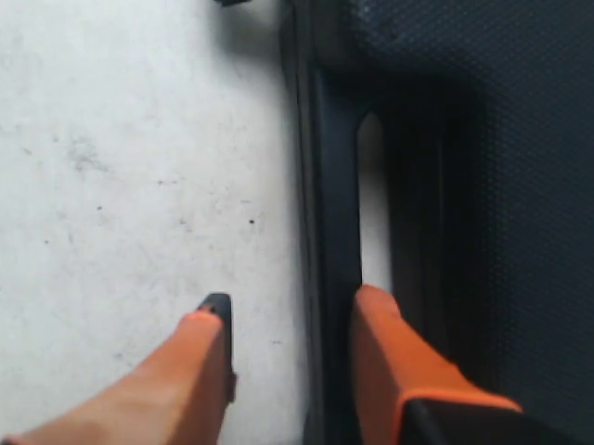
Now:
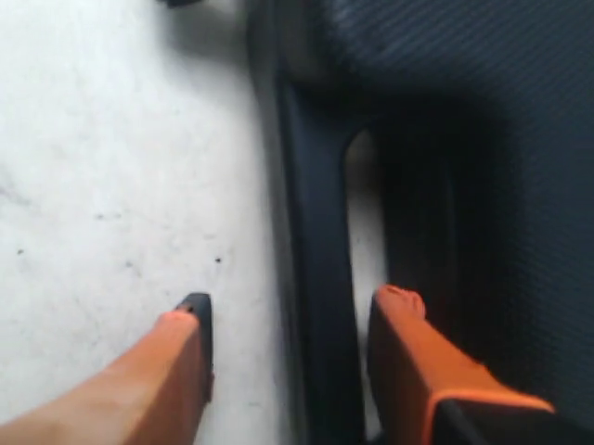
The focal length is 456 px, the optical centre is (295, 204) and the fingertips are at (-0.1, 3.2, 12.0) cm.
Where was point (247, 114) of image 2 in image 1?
[278, 101]
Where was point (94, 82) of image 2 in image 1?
[159, 71]
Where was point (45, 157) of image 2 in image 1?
[120, 132]
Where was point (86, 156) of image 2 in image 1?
[151, 132]
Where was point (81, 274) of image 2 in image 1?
[145, 228]
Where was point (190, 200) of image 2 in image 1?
[231, 171]
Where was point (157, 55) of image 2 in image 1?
[208, 50]
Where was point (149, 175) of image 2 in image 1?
[200, 149]
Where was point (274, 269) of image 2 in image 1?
[296, 232]
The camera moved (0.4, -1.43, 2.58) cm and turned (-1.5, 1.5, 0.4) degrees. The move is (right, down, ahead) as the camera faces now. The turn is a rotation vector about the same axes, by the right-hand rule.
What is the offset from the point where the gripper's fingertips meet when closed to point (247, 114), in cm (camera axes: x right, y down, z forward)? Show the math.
Match in image 1: (278, 101)
Lens distortion: small
With the camera's turn undone = (278, 101) rotated by (1.5, -1.5, -0.4) degrees = (265, 88)
Shift in y = 88 - 114 = -26 px
Pixels from centre = 88 - 204 = -116 px
Depth = (focal length · move down - pixels from centre · move ahead) / shift = (456 · (-1.43) - (-116) · 2.58) / (-26) = (-652.08 - (-299.28)) / (-26) = -352.8 / (-26) = 13.6 cm
Right of the camera = (x - centre x) · depth / focal length = (247 - 295) · 13.6 / 456 = -1.4 cm
Down from the camera = (y - centre y) · depth / focal length = (114 - 204) · 13.6 / 456 = -2.7 cm
Offset = (right, down, depth) - fingertips = (-1.4, -2.7, 13.6) - (-0.1, 3.2, 12.0) = (-1.3, -5.9, 1.6) cm
Is that point where the fingertips would close? no
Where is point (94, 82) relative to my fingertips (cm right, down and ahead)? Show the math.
Match in image 1: (159, 71)
Lens distortion: small
With the camera's turn undone = (159, 71) rotated by (1.5, -1.5, -0.4) degrees = (144, 58)
Shift in x = 144 - 94 = 50 px
Pixels from centre = 144 - 295 = -151 px
Depth = (focal length · move right - pixels from centre · move ahead) / shift = (456 · 0.4 - (-151) · 2.58) / 50 = (182.4 - (-389.58)) / 50 = 571.98 / 50 = 11.4 cm
Right of the camera = (x - centre x) · depth / focal length = (94 - 295) · 11.4 / 456 = -5.0 cm
Down from the camera = (y - centre y) · depth / focal length = (82 - 204) · 11.4 / 456 = -3.0 cm
Offset = (right, down, depth) - fingertips = (-5.0, -3.0, 11.4) - (-0.1, 3.2, 12.0) = (-4.9, -6.2, -0.6) cm
Is that point where the fingertips would close? no
